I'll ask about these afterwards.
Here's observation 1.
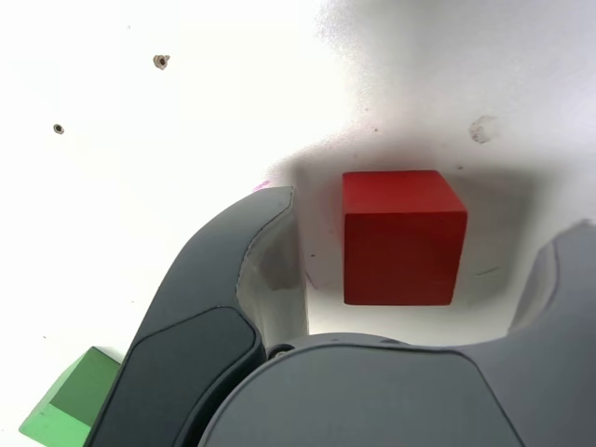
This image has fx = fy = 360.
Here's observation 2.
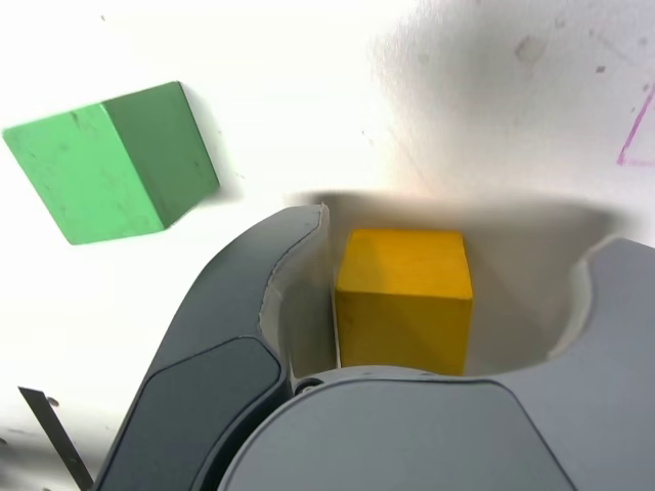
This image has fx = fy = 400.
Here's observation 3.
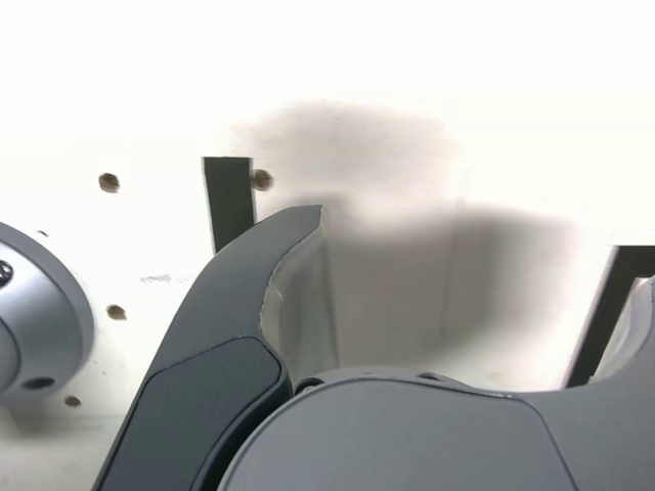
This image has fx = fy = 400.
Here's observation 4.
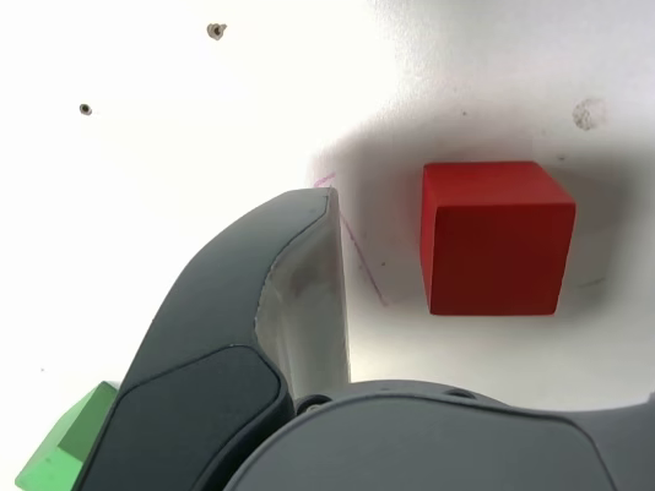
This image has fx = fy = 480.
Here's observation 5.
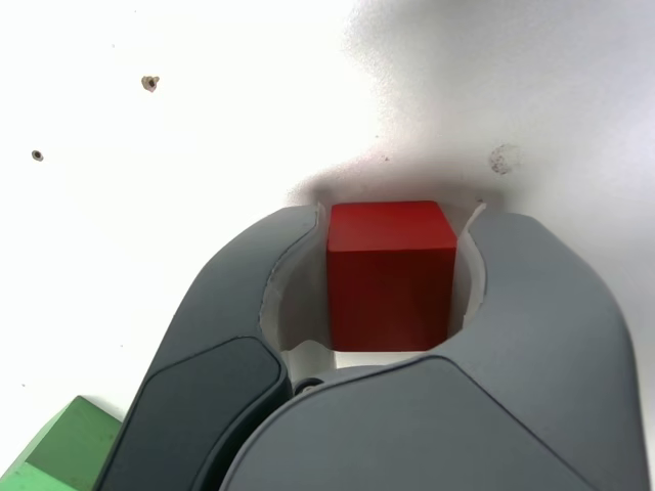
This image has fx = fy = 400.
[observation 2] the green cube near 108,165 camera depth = 0.113 m
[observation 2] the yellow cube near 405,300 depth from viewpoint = 0.116 m
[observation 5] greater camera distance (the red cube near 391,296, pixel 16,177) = pixel 16,177
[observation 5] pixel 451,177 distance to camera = 0.146 m
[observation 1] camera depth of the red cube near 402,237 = 0.123 m
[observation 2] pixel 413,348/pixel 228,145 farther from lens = pixel 228,145
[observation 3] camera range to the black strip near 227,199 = 0.173 m
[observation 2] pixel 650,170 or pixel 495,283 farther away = pixel 495,283
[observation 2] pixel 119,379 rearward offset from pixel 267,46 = 0.112 m
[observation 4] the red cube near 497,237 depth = 0.141 m
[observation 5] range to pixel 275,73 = 0.135 m
